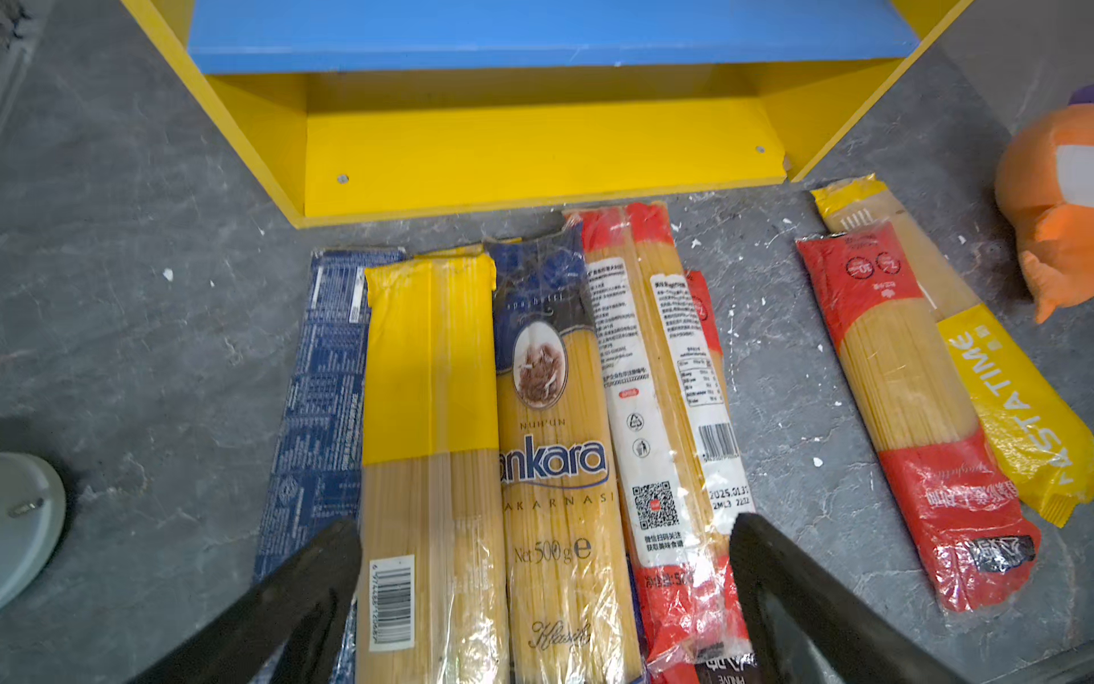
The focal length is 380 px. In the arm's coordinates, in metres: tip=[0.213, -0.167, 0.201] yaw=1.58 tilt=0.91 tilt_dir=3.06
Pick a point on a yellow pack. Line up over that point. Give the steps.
Yellow pack: pixel (989, 366)
Going straight down, the gripper lands at: (512, 530)
Offset right in the image ≈ 0.406 m
Offset up in the image ≈ 0.113 m
Image right, in the arm's axes = (cos(yaw), sin(yaw)) = (cos(1.58), sin(1.58)) = (-0.009, 1.000)
Image up, in the arm's axes = (-sin(yaw), cos(yaw)) = (-1.000, -0.009)
Move = offset right × image right + offset up × image up = 0.406 × (-0.009, 1.000) + 0.113 × (-1.000, -0.009) = (-0.117, 0.405) m
Goal = tip + move = (0.213, -0.167) + (-0.117, 0.405) = (0.096, 0.238) m
Distance to move = √((-0.117)² + 0.405²) = 0.422 m
Lined up to begin with (within 0.02 m)? 0.422 ≥ 0.02, so no
